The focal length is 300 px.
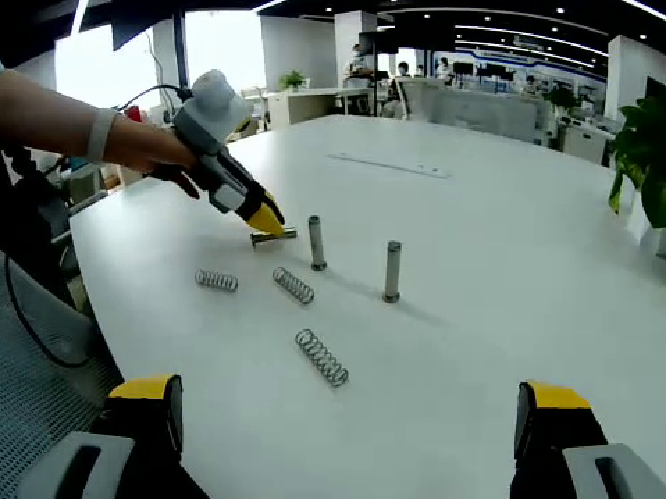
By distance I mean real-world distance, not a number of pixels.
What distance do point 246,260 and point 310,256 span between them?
0.075 metres

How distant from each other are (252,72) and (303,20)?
4.919 feet

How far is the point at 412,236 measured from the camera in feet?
1.165

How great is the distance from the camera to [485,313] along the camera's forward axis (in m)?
0.240

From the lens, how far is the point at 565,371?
0.559 feet

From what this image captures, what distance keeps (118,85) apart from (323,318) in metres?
4.464

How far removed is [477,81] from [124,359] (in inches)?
221.82

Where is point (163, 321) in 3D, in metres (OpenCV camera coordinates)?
(-0.168, 0.072, 0.252)

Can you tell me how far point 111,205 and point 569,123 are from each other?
10.325ft

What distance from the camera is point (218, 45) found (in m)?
3.603

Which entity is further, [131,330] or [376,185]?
[376,185]

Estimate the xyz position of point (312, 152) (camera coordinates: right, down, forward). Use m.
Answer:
(-0.053, -0.244, 0.713)

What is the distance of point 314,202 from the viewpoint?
0.456 metres

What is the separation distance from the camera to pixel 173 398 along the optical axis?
0.216ft

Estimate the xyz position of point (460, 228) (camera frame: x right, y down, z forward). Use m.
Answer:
(0.169, -0.027, 0.365)

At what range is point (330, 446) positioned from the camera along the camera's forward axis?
6.16 inches

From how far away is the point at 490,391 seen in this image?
0.175 m

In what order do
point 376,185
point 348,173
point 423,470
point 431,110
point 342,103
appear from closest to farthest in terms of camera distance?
point 423,470
point 376,185
point 348,173
point 431,110
point 342,103

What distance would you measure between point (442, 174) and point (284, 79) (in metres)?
4.177

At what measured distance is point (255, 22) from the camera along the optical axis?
3.779 m

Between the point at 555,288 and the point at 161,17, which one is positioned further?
the point at 161,17

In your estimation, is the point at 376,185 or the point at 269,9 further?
the point at 269,9

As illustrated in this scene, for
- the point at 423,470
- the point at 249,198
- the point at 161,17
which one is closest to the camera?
the point at 423,470
